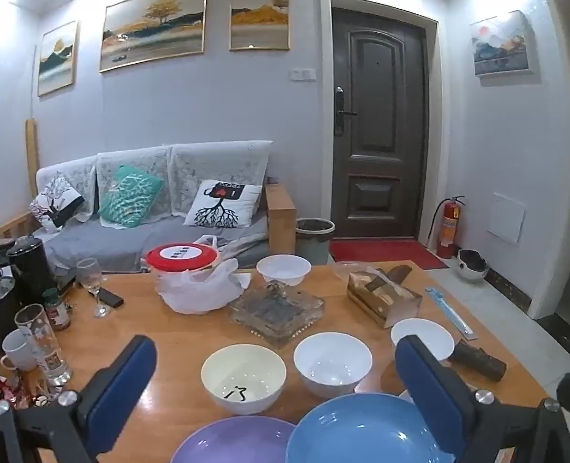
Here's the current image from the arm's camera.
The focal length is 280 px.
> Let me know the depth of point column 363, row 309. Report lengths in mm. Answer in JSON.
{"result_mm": 614}
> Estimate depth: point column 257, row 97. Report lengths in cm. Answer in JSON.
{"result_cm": 173.8}
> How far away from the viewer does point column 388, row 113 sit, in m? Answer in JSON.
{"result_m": 2.066}
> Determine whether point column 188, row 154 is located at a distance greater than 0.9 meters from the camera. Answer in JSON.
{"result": true}
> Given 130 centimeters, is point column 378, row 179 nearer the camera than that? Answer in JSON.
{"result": false}
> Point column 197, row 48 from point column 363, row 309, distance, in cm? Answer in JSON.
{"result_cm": 188.3}
